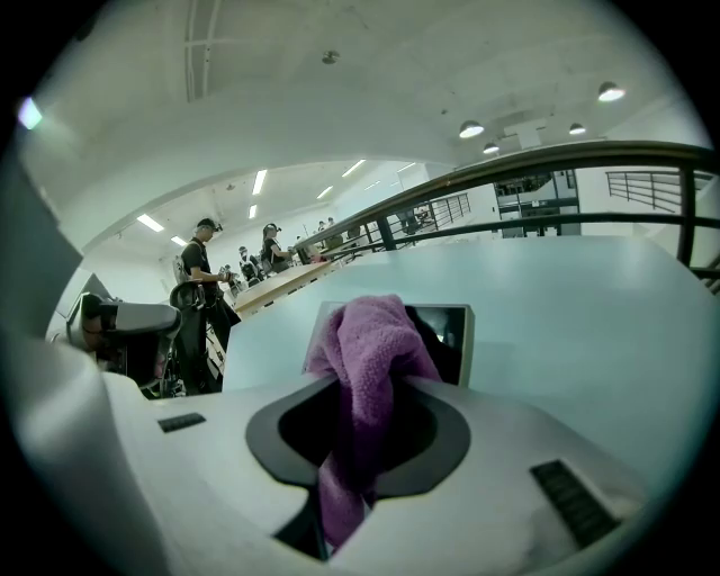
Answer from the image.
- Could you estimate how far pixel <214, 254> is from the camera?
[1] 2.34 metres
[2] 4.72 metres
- [2]
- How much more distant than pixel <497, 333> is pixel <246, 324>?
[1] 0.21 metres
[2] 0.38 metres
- [2]
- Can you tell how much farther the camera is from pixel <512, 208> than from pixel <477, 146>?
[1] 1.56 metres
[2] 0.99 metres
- [2]
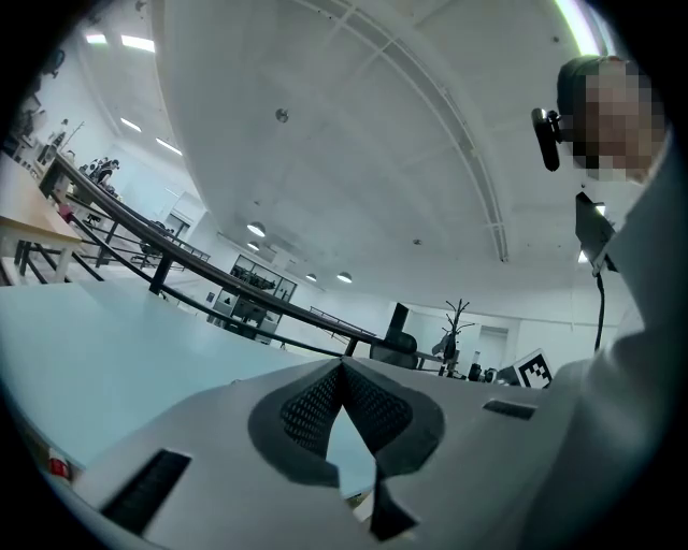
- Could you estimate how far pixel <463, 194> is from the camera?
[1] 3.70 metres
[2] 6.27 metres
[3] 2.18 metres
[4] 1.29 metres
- [3]
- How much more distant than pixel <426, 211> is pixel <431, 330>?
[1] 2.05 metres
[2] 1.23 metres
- [1]
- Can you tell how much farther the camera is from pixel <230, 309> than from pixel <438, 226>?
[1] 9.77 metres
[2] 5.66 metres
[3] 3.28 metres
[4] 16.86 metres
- [3]
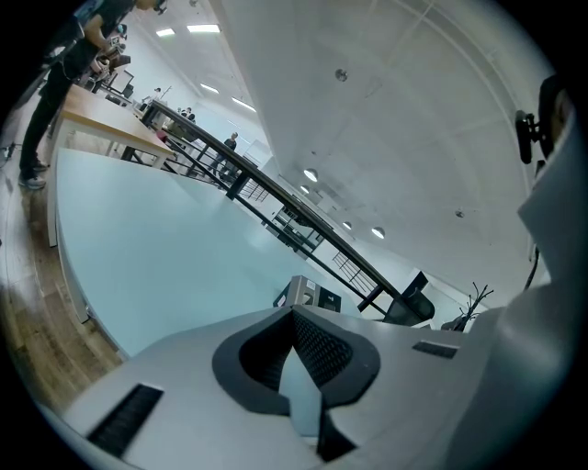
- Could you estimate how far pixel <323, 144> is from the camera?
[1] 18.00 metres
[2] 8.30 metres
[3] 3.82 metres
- [3]
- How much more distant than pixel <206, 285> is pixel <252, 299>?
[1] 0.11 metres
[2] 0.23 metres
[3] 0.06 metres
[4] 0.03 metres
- [3]
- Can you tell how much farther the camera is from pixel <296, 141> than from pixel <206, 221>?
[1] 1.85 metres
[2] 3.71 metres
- [2]
